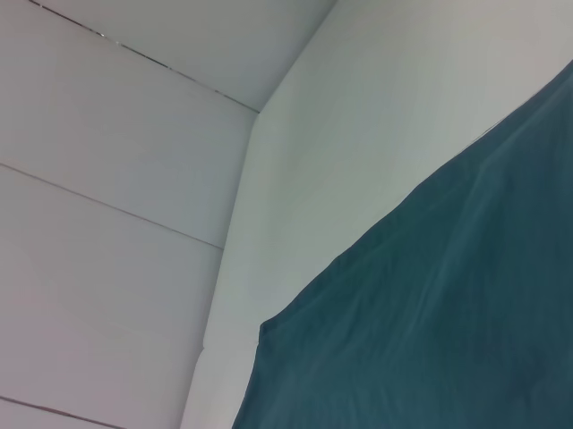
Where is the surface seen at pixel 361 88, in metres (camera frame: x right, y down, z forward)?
(0.096, -0.178, 0.754)

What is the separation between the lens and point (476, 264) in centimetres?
39.5

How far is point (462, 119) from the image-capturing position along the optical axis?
0.49 meters

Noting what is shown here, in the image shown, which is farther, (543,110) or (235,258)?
(235,258)

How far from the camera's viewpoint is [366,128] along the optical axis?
0.68 m

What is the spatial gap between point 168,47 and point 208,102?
0.15 meters

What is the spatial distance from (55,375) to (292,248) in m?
0.47

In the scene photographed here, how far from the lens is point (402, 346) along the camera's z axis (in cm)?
43.8

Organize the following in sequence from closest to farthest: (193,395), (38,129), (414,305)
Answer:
(414,305)
(193,395)
(38,129)

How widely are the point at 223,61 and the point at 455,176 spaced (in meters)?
0.86

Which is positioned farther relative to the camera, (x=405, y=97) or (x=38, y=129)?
(x=38, y=129)

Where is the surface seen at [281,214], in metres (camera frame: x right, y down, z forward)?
(-0.017, -0.004, 0.867)

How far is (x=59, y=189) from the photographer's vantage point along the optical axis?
1.03m

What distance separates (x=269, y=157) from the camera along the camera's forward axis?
1.07 metres

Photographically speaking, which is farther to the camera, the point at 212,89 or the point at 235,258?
the point at 212,89

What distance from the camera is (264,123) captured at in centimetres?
123.6

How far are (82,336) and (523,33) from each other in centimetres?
82.0

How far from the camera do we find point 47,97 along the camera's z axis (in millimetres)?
1094

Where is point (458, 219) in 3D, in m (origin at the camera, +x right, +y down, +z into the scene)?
(0.133, 0.002, 0.435)

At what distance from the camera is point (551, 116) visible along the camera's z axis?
0.38 metres

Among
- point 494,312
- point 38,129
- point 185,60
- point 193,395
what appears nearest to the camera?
point 494,312

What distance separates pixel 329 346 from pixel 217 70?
0.86m

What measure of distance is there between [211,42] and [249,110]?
20.6 cm
